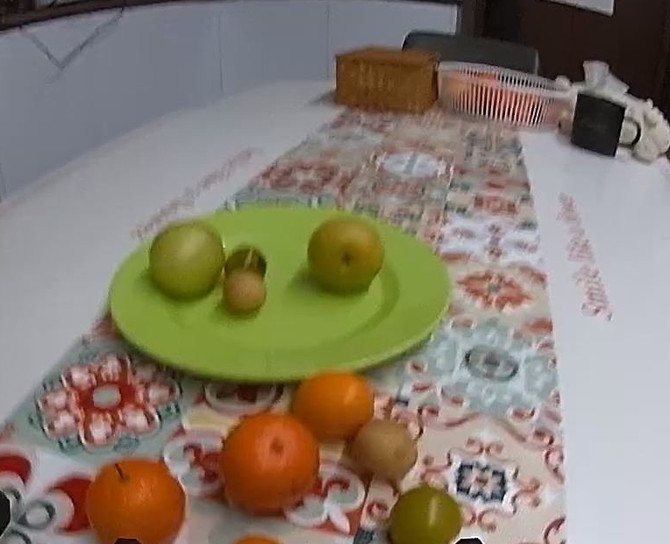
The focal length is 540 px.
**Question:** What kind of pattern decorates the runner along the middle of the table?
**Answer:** Multicoloured floral tile pattern

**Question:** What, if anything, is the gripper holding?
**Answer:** The gripper does not appear to be holding anything.

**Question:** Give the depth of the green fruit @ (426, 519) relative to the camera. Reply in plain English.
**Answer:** Seen from the camera, the green fruit @ (426, 519) lies at a depth of 18.4 cm.

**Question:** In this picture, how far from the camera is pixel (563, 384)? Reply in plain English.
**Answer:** The camera is separated from pixel (563, 384) by 29.3 cm.

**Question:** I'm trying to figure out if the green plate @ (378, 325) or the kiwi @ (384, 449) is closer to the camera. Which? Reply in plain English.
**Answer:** Comparing the green plate @ (378, 325) and the kiwi @ (384, 449), the smaller distance from the camera belongs to the kiwi.

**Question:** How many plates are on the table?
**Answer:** One plate

